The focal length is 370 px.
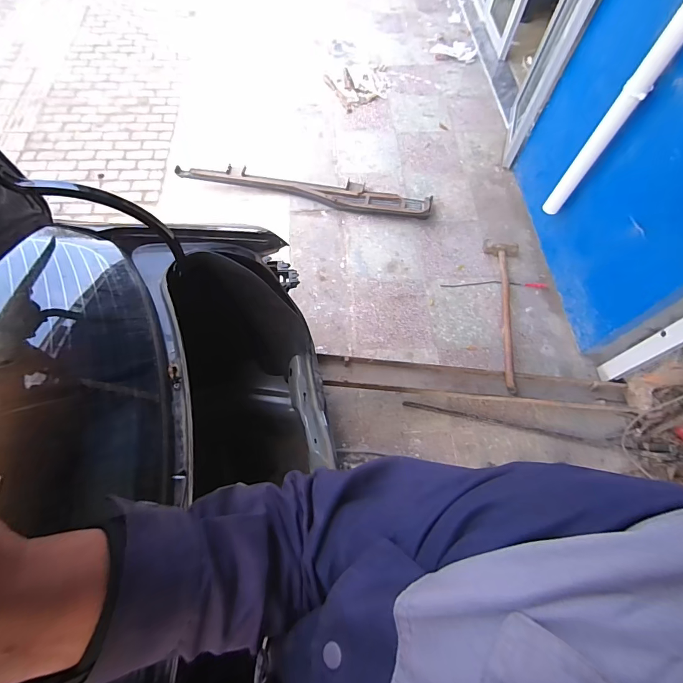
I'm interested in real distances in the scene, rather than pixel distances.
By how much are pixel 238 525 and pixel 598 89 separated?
6.935 ft

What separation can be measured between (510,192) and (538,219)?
1.021 feet

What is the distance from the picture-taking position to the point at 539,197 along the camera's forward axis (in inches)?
78.35

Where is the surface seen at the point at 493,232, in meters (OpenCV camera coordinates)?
(0.888, -0.636, 2.182)

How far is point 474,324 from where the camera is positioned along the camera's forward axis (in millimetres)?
1809

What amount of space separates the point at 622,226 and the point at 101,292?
1.82 metres

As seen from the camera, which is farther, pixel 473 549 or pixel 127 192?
pixel 127 192

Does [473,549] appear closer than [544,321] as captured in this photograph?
Yes

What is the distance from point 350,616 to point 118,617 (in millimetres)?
131

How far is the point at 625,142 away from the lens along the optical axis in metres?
1.48

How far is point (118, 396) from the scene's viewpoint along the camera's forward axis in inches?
26.43

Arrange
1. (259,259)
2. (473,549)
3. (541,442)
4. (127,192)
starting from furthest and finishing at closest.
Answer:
(127,192), (541,442), (259,259), (473,549)

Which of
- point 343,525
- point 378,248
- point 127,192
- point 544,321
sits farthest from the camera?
point 127,192

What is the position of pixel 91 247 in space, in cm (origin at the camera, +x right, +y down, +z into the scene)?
(-56.7, -21.2, 84.5)

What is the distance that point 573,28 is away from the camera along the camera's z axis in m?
1.73

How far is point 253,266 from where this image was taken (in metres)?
1.00

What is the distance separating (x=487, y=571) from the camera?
186mm

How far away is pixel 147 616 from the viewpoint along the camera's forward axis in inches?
8.20

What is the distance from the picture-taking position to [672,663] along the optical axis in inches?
5.81

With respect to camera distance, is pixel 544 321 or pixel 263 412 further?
pixel 544 321

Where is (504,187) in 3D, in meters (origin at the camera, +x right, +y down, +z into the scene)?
(0.987, -0.930, 2.258)

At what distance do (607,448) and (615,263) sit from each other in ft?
2.51

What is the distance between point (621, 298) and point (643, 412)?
52.3 cm
